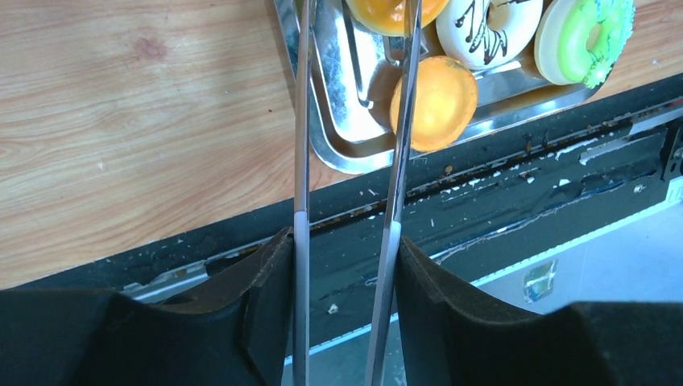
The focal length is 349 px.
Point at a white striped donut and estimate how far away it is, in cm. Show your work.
Pixel: (487, 32)
Edges: (438, 36), (532, 36)
Size in pixels = 532 − 438 = 94 px
Actual size ≈ 6.2 cm
Distance from the camera = focal length × actual size / size in pixels = 349 × 6.2 / 94 = 23.0 cm
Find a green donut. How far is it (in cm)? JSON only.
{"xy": [584, 41], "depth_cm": 23.5}
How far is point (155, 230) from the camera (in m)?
0.235
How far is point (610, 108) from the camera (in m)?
0.335
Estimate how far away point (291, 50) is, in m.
0.201
